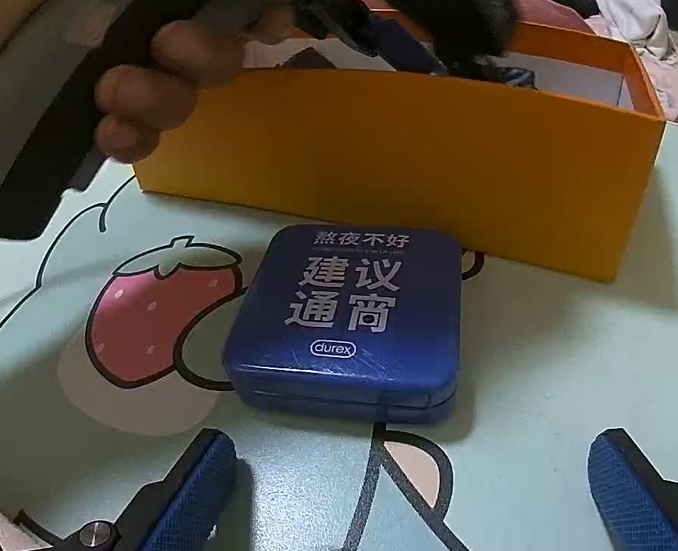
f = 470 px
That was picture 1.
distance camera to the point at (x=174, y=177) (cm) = 21.9
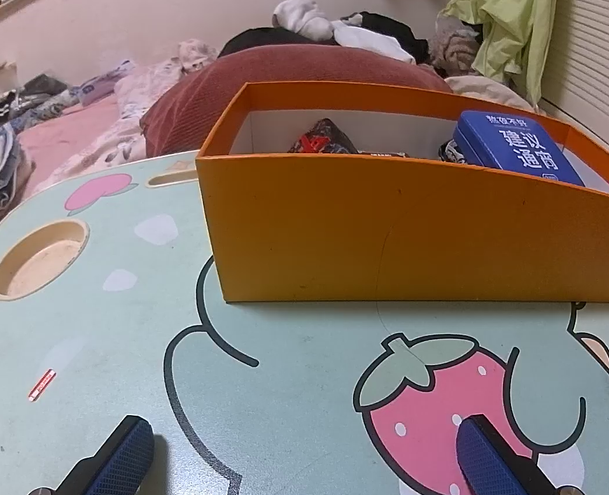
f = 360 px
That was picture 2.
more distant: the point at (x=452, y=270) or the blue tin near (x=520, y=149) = blue tin near (x=520, y=149)
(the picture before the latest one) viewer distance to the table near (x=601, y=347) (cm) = 13.0
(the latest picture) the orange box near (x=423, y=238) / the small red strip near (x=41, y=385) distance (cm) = 17.1
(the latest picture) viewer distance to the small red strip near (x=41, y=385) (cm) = 11.7
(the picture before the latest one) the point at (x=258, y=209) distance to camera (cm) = 21.1
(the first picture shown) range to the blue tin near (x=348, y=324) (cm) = 12.5
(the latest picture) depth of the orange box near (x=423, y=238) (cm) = 13.3
